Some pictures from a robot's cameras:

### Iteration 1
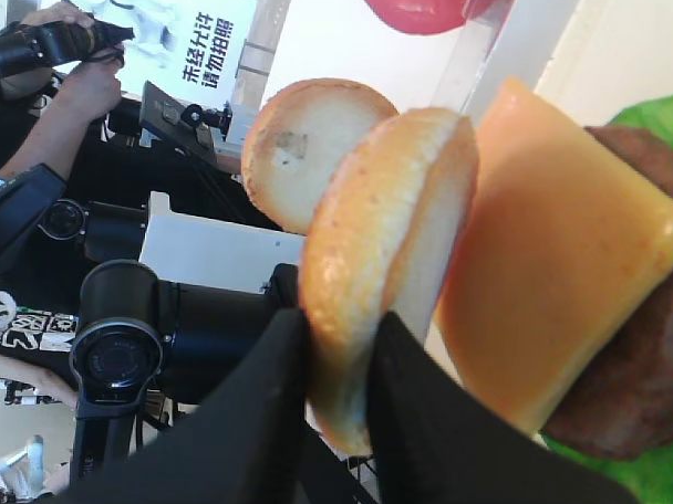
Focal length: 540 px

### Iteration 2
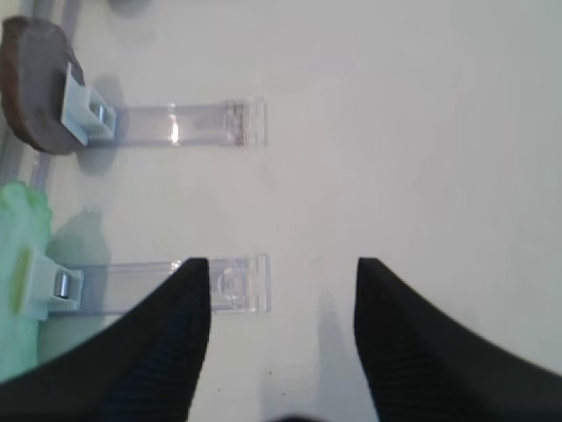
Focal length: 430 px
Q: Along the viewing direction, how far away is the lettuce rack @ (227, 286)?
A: Approx. 11.6 inches
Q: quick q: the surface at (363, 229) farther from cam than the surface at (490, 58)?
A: No
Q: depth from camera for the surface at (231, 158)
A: Approx. 13.0 inches
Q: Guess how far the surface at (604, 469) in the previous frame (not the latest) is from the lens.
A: Approx. 6.0 inches
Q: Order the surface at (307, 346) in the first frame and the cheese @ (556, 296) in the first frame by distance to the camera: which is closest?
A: The surface at (307, 346) in the first frame
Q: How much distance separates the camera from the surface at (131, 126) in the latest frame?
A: Approx. 13.4 inches
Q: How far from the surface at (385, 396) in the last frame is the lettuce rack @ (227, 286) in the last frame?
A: Approx. 8.3 inches
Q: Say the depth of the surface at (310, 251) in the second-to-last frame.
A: Approx. 4.4 inches
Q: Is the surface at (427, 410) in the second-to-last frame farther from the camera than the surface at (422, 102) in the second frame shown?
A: No
